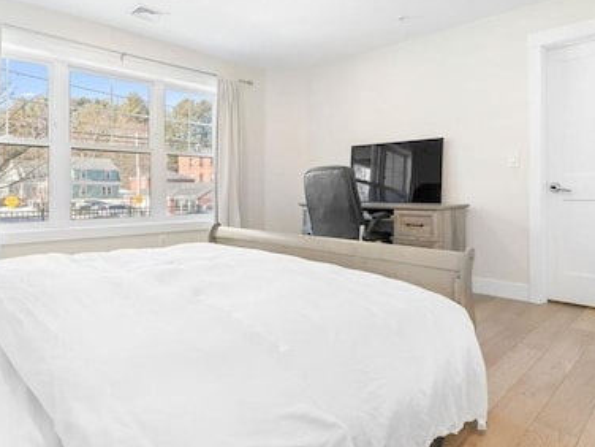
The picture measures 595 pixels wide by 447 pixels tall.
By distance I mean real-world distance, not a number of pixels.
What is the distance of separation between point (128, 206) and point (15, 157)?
0.98m

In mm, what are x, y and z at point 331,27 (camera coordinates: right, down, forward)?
(301, -1750, 3485)

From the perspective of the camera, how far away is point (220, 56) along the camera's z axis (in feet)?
13.7

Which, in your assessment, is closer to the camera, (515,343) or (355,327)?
(355,327)

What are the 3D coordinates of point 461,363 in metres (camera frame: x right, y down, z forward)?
(0.48, 0.41, 1.25)

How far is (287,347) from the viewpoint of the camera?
3.08 feet

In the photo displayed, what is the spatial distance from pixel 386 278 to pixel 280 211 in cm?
333

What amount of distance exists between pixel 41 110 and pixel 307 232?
8.36 ft

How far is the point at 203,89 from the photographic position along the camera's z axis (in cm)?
420

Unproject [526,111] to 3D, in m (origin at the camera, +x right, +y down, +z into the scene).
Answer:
(1.82, -0.90, 3.17)

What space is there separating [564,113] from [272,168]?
9.52 ft

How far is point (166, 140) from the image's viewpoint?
4.02 meters

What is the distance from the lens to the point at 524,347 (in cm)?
234

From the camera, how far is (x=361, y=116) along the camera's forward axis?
4267 millimetres

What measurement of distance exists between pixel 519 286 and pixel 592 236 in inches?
25.0

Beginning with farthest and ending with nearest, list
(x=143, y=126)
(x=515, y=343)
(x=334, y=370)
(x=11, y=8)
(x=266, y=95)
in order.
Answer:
1. (x=266, y=95)
2. (x=143, y=126)
3. (x=11, y=8)
4. (x=515, y=343)
5. (x=334, y=370)

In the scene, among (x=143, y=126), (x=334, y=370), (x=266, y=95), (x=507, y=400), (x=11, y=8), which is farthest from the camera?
(x=266, y=95)

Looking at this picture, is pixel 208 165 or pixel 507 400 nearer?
pixel 507 400

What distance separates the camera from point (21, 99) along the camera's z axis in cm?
317

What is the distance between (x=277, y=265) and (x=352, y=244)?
40 cm

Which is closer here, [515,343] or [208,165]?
[515,343]

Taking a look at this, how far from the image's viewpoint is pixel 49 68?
3262 millimetres

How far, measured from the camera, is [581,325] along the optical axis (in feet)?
8.86
